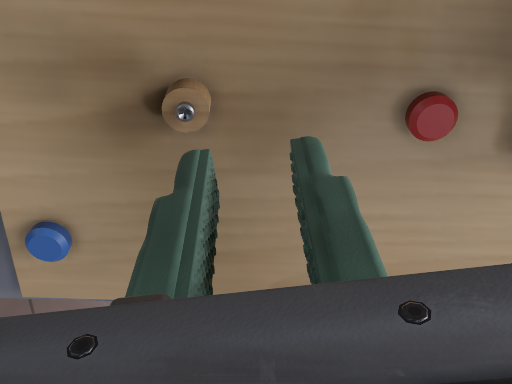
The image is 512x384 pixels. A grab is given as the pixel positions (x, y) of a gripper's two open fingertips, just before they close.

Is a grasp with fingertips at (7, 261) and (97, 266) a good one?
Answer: No

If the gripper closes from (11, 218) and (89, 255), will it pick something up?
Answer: Yes

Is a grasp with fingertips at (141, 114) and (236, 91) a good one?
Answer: Yes

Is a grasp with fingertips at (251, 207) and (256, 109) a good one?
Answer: No

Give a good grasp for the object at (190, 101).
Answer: [[142, 89], [232, 116]]

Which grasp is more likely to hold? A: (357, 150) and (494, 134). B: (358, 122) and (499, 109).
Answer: B

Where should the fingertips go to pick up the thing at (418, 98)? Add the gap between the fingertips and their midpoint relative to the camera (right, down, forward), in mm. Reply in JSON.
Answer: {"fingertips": [[392, 145], [468, 81]], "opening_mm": 46, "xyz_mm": [87, -39, 235]}

